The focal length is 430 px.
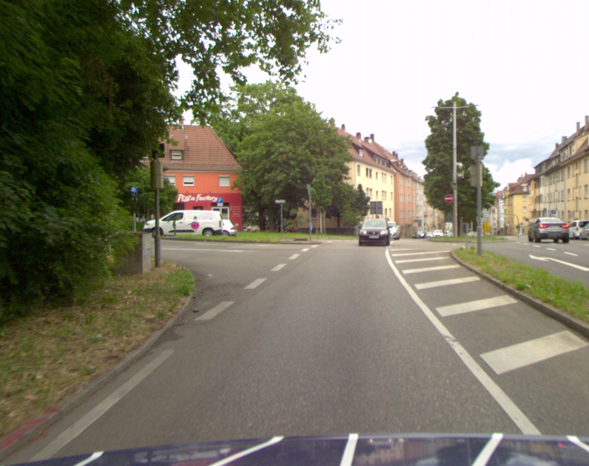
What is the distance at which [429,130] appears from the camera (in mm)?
34384

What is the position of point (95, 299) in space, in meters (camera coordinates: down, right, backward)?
(1.11, -3.29, -7.86)

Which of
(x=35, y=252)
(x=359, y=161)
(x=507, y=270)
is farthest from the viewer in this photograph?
(x=359, y=161)

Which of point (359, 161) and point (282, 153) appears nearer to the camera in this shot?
point (282, 153)

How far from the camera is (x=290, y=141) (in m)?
41.4

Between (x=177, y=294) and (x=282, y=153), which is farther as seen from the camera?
(x=282, y=153)

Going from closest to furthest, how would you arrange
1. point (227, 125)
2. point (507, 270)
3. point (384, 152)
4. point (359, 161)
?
point (507, 270) → point (359, 161) → point (227, 125) → point (384, 152)

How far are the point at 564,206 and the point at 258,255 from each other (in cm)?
5502

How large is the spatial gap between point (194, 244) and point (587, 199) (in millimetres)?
45432

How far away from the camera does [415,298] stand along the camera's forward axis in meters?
8.80

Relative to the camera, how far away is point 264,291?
1000 cm

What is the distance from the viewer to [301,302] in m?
8.54

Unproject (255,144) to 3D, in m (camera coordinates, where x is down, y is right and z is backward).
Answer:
(-8.95, -3.53, -43.77)

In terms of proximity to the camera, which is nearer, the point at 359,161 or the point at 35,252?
the point at 35,252

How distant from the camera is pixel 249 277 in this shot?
12.5m

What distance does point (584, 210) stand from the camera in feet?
151

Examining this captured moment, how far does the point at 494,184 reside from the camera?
38845 millimetres

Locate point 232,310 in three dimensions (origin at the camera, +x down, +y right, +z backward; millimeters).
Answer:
(1425, -1073, -8171)

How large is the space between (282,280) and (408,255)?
8.64 meters

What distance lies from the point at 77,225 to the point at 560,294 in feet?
27.5

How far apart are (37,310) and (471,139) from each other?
31.4 meters

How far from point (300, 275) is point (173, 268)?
441 cm

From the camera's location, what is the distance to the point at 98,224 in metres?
7.53
